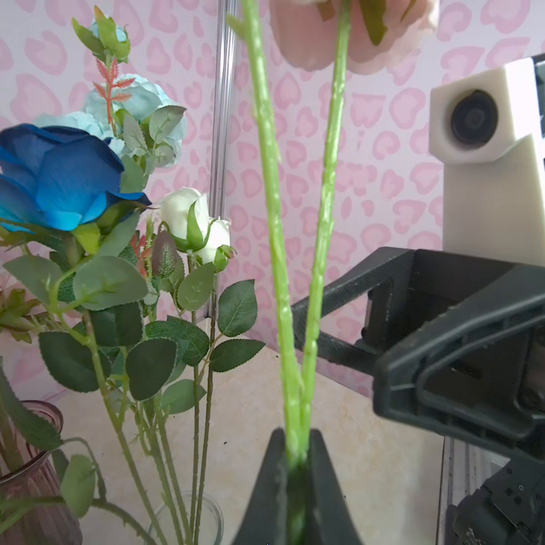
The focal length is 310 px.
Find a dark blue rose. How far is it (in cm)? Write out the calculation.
Location: (56, 188)
Opposite edges: (52, 126), (66, 231)
Size in the image = sqrt((66 - 52)**2 + (231 - 126)**2) = 106 px
Physical size ~ 4.6 cm
Distance = focal length * physical size / size in the image = 310 * 4.6 / 106 = 13.5 cm
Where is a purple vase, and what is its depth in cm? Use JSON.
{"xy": [49, 525], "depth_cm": 34.1}
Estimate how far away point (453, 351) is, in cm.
9.3
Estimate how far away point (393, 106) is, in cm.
63.5
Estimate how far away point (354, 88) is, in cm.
65.9
